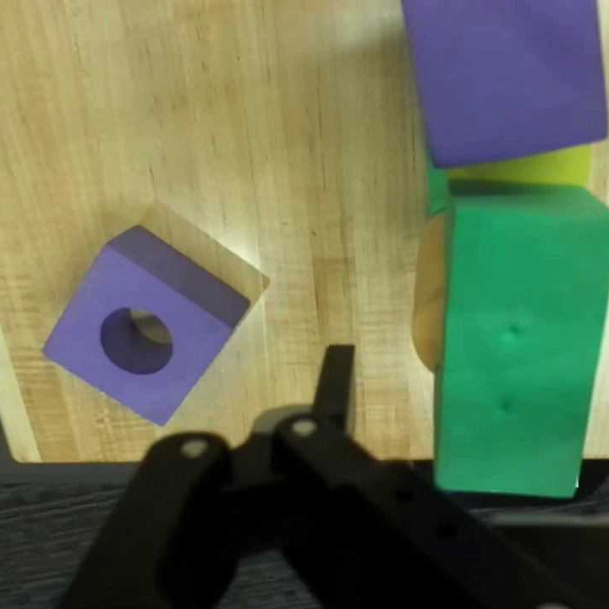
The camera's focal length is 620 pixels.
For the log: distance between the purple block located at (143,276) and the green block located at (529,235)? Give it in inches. 9.1 inches.
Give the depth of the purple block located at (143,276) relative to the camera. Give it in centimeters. 30.8 centimeters.
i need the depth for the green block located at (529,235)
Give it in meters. 0.137 meters.
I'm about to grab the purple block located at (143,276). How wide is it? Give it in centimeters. 7.4 centimeters.
